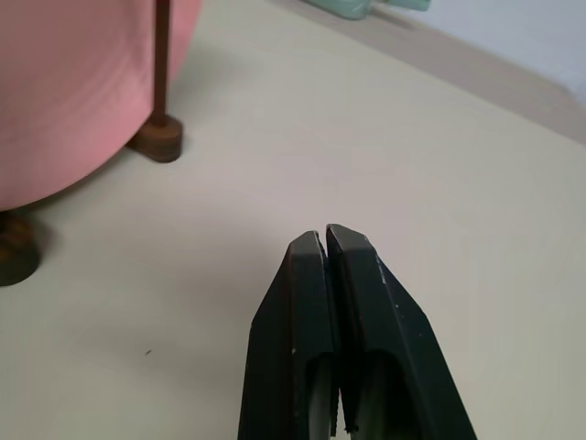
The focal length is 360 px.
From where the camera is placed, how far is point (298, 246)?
0.267 feet

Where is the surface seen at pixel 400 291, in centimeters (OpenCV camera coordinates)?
(2.1, 1.4, 6.9)

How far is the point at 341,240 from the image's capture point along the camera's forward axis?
0.080m

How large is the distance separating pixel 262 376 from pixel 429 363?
27mm

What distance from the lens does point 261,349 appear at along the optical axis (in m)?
0.061

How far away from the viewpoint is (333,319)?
0.066 meters

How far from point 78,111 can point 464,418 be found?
171 millimetres

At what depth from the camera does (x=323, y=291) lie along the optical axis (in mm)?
66

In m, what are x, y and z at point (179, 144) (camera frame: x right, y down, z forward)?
(-0.062, -0.042, 0.203)

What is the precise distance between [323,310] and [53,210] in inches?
6.12

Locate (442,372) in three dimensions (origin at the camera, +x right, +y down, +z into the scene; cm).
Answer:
(2.5, 2.5, 5.8)

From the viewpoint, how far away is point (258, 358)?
0.196 ft

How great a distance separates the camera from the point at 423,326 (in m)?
0.063

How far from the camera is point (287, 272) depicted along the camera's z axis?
0.073 m

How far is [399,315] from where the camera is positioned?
0.064 meters
